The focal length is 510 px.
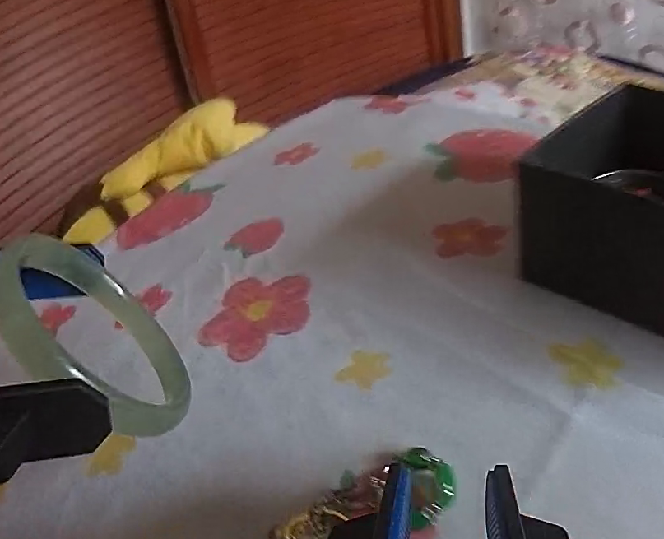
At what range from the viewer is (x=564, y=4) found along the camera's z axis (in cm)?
177.0

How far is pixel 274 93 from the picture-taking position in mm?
994

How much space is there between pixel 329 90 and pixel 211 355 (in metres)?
0.980

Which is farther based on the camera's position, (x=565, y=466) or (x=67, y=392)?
(x=565, y=466)

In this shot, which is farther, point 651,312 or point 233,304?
point 233,304

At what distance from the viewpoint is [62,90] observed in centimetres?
72.6

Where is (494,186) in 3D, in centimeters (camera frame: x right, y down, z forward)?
(8.8, -4.8, 27.2)

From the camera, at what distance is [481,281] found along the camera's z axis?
0.210 meters

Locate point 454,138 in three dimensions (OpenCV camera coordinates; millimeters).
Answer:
(80, -92, 335)

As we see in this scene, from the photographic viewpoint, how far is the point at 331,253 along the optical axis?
0.833 feet

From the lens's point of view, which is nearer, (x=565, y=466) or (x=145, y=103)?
(x=565, y=466)

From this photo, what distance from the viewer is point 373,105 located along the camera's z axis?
0.424m

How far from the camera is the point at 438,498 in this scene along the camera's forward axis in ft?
0.444

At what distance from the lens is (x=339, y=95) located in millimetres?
1120

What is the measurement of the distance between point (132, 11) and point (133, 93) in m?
0.152

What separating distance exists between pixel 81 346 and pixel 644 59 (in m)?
2.140

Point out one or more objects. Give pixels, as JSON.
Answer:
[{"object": "wooden wall panel", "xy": [41, 9]}]

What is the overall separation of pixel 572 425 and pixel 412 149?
231 millimetres
